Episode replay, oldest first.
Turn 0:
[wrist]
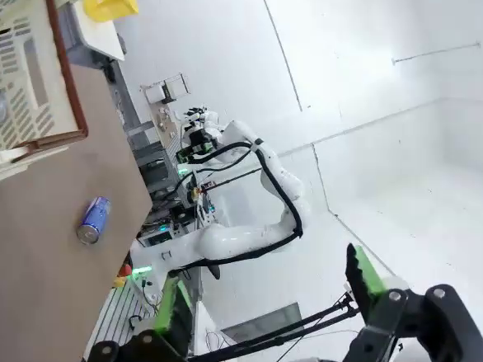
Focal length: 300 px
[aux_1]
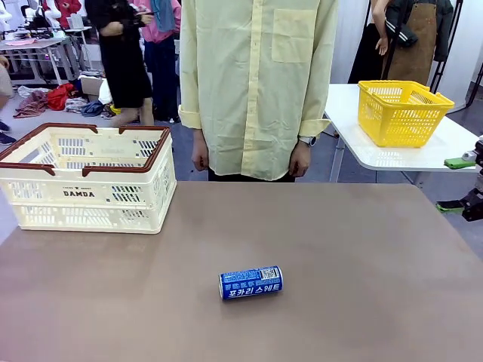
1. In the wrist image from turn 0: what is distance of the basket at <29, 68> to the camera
0.33 meters.
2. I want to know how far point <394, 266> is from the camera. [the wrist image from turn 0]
3.10 meters.
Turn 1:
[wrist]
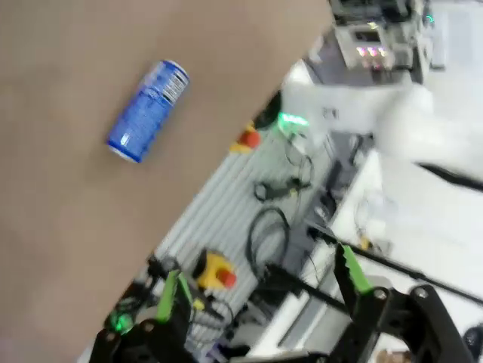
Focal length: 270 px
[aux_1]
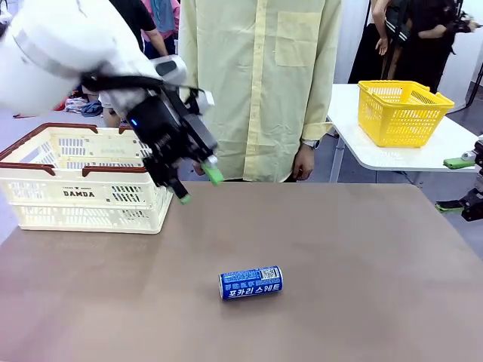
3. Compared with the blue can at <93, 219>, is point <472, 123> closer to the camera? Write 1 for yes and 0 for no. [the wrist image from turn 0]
0
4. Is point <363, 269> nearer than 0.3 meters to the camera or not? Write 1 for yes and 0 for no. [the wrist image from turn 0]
1
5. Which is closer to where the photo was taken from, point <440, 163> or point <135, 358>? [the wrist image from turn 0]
Point <135, 358>.
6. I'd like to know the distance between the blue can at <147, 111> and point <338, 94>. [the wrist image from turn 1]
0.49 meters.
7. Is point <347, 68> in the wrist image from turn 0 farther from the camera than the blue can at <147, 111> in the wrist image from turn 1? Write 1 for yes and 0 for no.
1
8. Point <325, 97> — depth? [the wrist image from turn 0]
4.24 meters.
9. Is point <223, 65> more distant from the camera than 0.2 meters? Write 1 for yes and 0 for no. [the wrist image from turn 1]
1
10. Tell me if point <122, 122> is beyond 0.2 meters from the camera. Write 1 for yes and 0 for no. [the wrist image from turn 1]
1
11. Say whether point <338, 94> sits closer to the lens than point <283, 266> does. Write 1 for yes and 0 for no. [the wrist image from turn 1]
1
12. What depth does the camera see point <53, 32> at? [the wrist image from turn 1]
0.23 meters.
